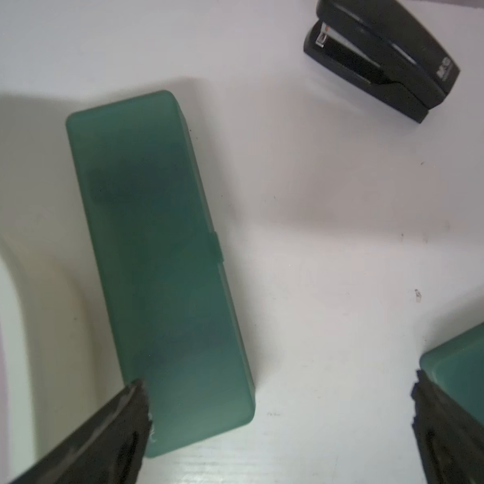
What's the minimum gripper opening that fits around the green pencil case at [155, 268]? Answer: 73 mm
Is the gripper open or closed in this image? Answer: Open
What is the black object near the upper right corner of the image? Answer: A stapler
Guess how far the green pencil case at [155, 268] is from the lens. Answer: 163 mm
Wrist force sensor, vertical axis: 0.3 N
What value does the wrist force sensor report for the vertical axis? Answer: The wrist force sensor reports 0.3 N for the vertical axis.
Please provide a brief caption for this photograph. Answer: Green cases and a stapler on a white surface
